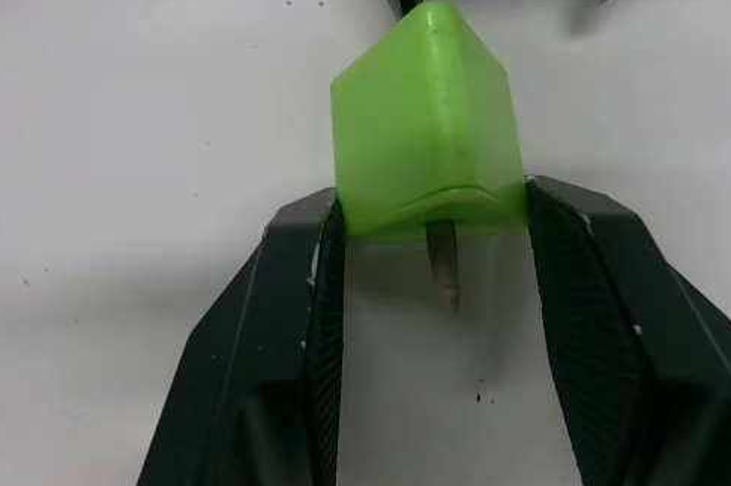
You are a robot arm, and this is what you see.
How far off is the lime green block seen at (x=424, y=114) from whoever took this picture (cm)? Round it. Answer: 8
Grasp planning: width of the lime green block seen at (x=424, y=114) (cm)? Round it. Answer: 3
